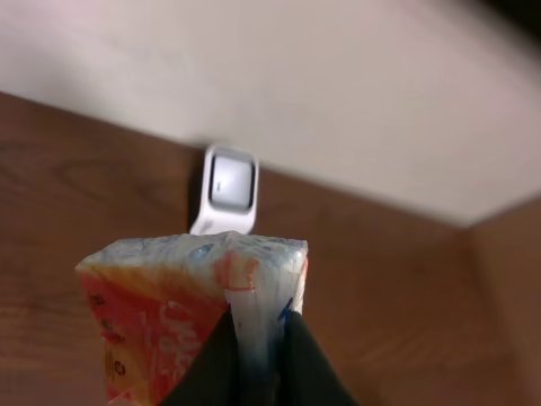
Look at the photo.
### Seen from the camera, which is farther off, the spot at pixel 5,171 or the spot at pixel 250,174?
spot at pixel 250,174

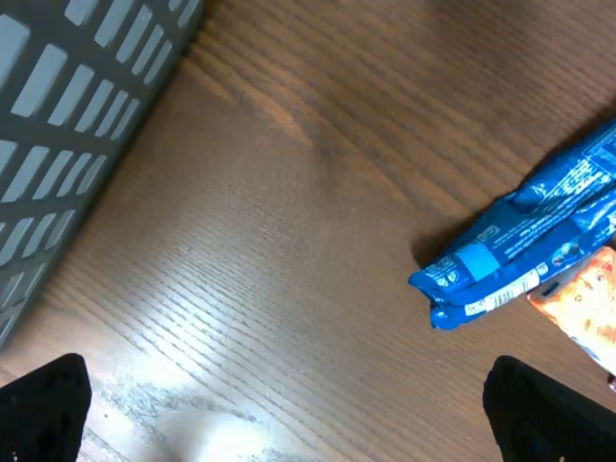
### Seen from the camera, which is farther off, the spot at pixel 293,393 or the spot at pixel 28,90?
spot at pixel 293,393

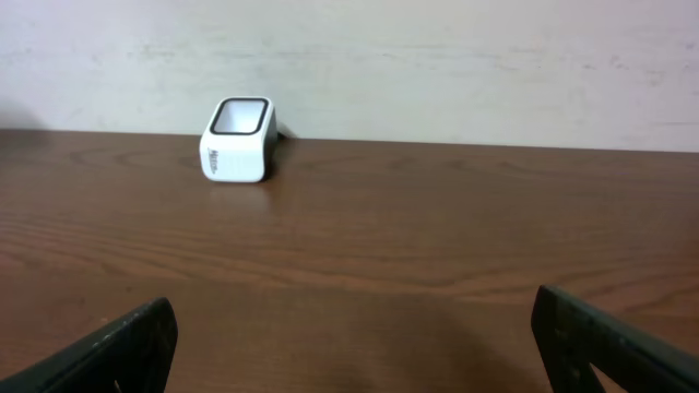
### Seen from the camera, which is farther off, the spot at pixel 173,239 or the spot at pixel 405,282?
spot at pixel 173,239

